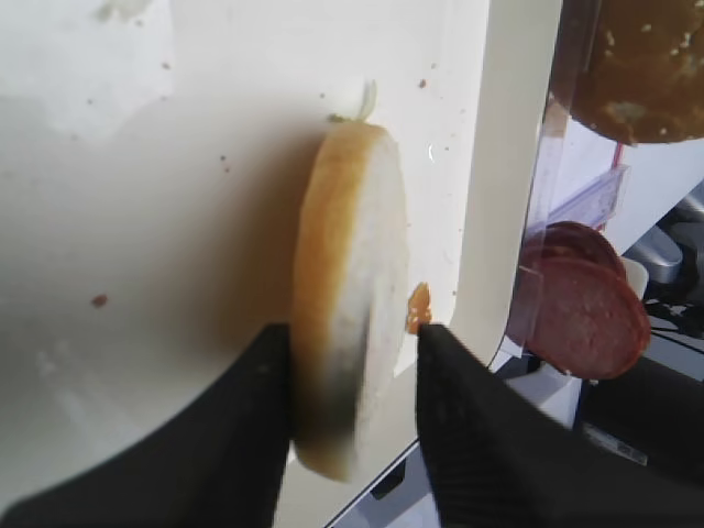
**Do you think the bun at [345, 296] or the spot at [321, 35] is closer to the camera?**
The bun at [345, 296]

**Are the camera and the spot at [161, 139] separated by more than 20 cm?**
No

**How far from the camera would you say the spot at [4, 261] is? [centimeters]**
10.8 cm

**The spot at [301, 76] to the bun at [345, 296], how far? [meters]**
0.067 m

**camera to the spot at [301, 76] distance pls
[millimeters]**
145 mm

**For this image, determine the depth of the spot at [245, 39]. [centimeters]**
12.9 cm

